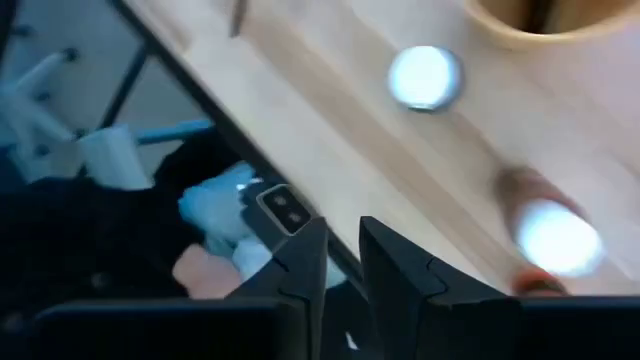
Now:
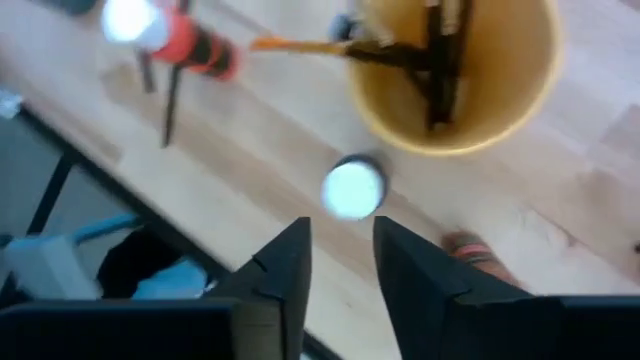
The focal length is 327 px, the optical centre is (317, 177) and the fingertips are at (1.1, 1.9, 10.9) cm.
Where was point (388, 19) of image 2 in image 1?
out of view
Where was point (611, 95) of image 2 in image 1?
out of view
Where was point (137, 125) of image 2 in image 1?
[209, 10]
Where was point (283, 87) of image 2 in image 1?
out of view
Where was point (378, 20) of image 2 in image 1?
out of view
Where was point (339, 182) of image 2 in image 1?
[411, 59]
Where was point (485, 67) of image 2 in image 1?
out of view
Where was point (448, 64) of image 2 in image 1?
out of view
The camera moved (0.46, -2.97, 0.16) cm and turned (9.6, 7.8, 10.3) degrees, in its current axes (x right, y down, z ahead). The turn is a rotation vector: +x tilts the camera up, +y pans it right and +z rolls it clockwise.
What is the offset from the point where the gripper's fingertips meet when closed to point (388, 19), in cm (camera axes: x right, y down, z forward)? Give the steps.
In image 1: out of view, so can't triangulate
Depth ≈ 14.0 cm
Right of the camera = (x - centre x) × depth / focal length = (388 - 317) × 14.0 / 327 = 3.0 cm
Down from the camera = (y - centre y) × depth / focal length = (19 - 177) × 14.0 / 327 = -6.8 cm
Offset = (right, down, depth) - fingertips = (3.0, -6.8, 14.0) - (1.1, 1.9, 10.9) = (1.9, -8.7, 3.1) cm
Between the fingers? no
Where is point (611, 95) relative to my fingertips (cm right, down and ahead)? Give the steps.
In image 1: out of view, so can't triangulate
Depth ≈ 20.5 cm
Right of the camera ≈ 18.7 cm
Down from the camera ≈ -5.2 cm
Offset = (right, down, depth) - fingertips = (18.7, -5.2, 20.5) - (1.1, 1.9, 10.9) = (17.6, -7.1, 9.6) cm
Between the fingers? no
